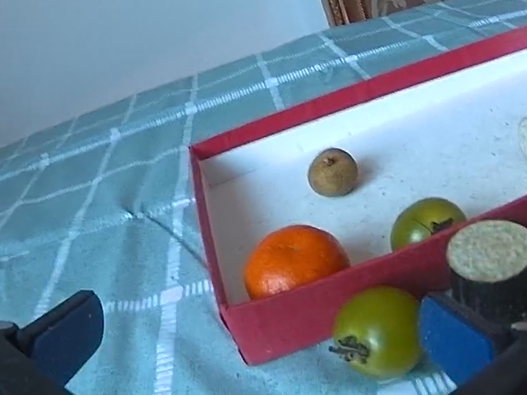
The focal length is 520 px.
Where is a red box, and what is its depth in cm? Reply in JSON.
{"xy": [403, 269], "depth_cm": 19.1}
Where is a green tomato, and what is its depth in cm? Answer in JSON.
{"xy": [376, 332], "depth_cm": 16.8}
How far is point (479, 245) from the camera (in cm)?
17.9
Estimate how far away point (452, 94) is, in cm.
37.4
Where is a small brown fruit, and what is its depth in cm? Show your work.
Location: (331, 171)
Edges: (307, 172), (358, 172)
Apparent size = 358 − 307 = 51 px
Actual size ≈ 2.9 cm
Depth = focal length × actual size ÷ apparent size = 520 × 2.9 ÷ 51 = 29.6 cm
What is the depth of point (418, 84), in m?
0.373
